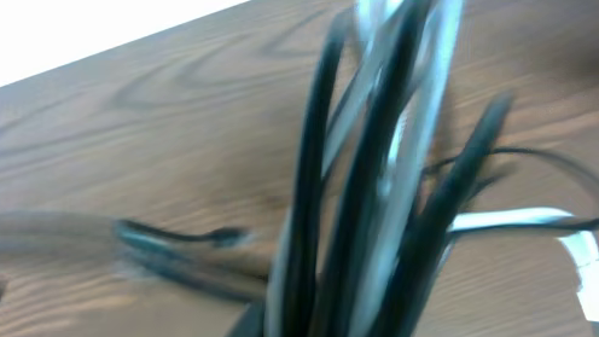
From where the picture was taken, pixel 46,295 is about 387 mm away.
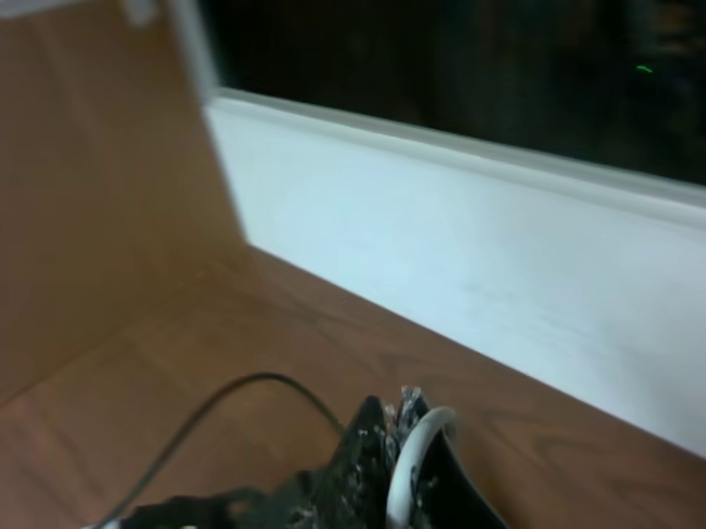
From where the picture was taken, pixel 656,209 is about 510 mm away.
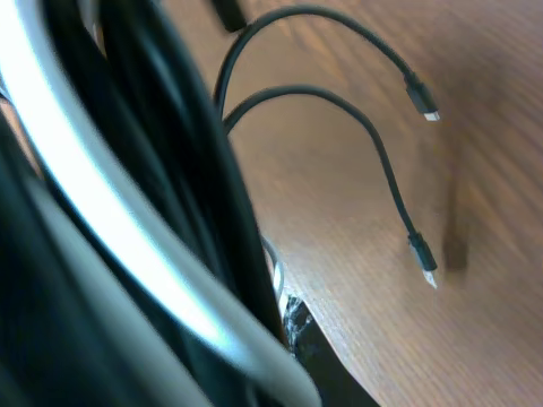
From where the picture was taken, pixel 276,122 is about 337 mm away.
